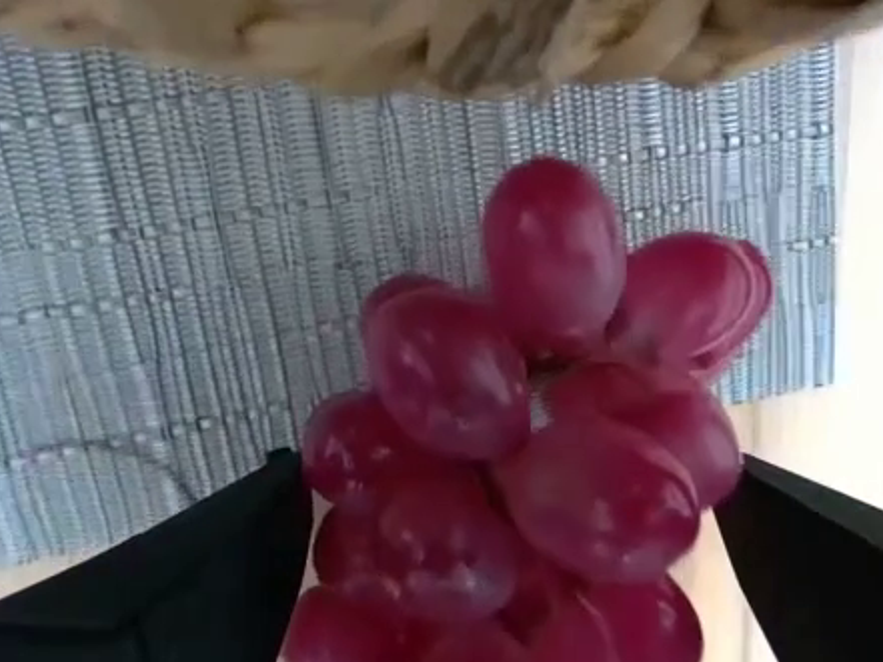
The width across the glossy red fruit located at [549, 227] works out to 2 centimeters.
